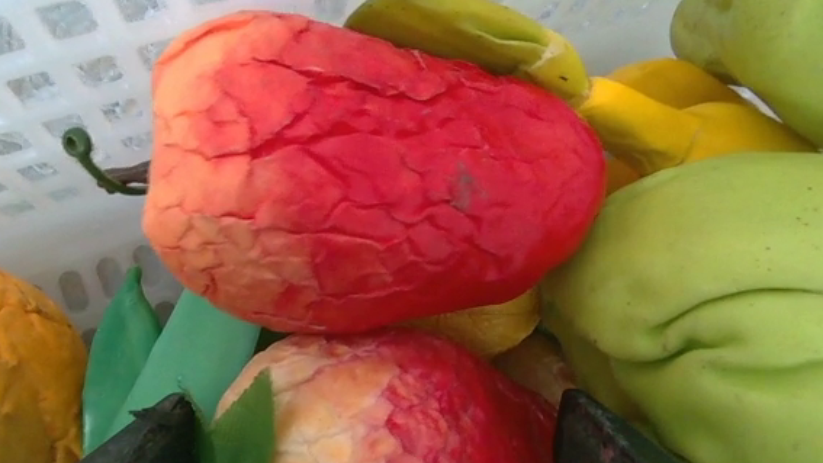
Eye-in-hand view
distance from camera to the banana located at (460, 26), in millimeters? 91 millimeters.
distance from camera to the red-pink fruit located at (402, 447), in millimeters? 73 millimeters.
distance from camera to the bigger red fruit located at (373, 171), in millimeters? 74 millimeters.
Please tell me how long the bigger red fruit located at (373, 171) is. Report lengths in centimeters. 6.3 centimeters.
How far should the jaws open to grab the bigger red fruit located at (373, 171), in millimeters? 42 millimeters.
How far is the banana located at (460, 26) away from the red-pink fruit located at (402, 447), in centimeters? 6.4 centimeters.
